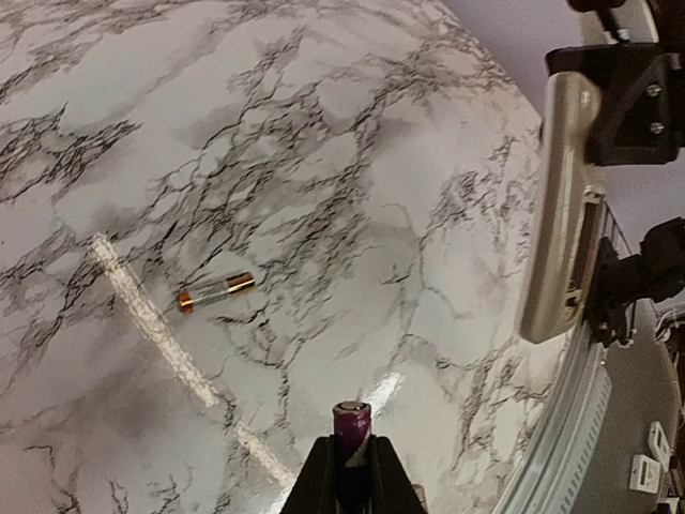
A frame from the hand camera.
- For this image, determine the depth of the purple battery near <351, 420>. Report lengths in m. A rough figure will do.
- approx. 0.09 m
- i need the depth for the spot at pixel <442, 38>
Report lengths in m. A rough figure will do.
- approx. 0.43 m
- how far away is the spot at pixel <275, 438> from the camera in this shot
Report lengths in m. A rough figure will do.
- approx. 0.18 m
- Report the depth value at the spot at pixel <614, 460>. Report lengths in m. A rough figure will do.
- approx. 0.34 m
- what is distance of the spot at pixel <585, 172> to the camera
Report lengths in m. A rough figure will do.
- approx. 0.13 m
- Estimate how far from the lens the spot at pixel <95, 181> is. Report lengths in m. A rough figure will do.
- approx. 0.17 m
